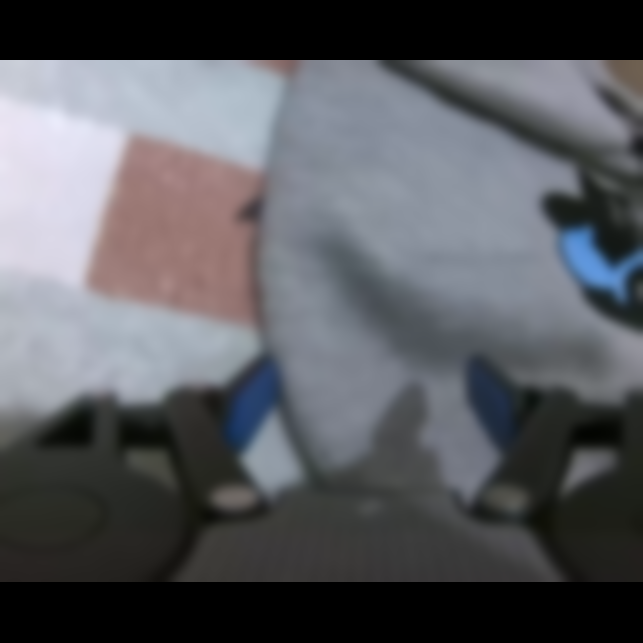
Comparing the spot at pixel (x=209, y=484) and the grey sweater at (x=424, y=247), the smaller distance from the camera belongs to the spot at pixel (x=209, y=484).
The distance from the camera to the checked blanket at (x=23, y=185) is 13.7 cm.
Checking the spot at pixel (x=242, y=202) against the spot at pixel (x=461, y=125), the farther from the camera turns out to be the spot at pixel (x=461, y=125).
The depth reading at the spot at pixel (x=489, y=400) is 12.4 cm.
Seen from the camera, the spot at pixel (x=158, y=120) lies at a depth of 17.0 cm.
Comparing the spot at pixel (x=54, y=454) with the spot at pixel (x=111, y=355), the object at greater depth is the spot at pixel (x=111, y=355).
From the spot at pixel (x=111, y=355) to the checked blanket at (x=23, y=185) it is 7.0 cm.
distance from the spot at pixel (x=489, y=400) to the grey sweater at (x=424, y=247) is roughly 10.0 cm
